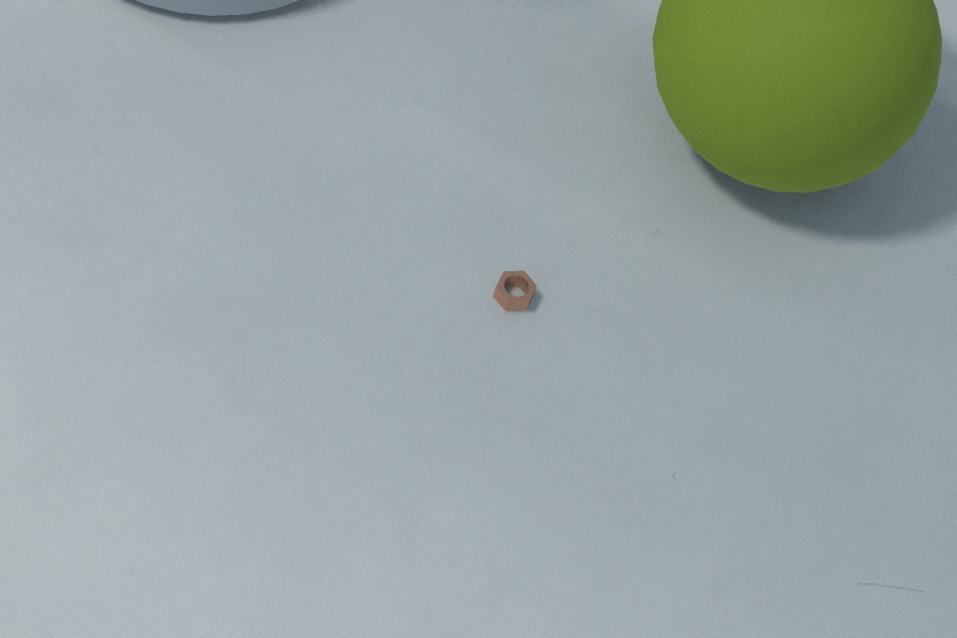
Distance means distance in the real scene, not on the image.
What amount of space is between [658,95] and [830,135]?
2.89 inches

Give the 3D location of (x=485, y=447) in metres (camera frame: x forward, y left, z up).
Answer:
(0.951, -0.002, -0.033)

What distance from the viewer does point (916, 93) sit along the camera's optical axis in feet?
3.198

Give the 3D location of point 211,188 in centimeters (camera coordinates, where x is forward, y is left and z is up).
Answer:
(98.2, 7.1, 3.5)

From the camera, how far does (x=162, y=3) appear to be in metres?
1.006

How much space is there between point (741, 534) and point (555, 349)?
0.231ft

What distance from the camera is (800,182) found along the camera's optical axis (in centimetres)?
98.4

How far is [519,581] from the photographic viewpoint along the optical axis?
0.931 metres

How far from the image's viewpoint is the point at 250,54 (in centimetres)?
100.9

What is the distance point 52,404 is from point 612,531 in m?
0.146

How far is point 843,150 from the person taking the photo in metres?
0.971

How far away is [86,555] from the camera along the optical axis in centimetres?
91.4

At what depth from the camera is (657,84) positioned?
99.6 centimetres

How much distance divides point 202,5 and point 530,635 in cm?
20.4

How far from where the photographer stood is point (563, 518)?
37.13 inches

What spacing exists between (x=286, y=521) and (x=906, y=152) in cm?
21.8

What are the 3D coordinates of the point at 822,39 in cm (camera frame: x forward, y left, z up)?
(95.8, -8.9, 7.3)

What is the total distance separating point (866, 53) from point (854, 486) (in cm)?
11.3
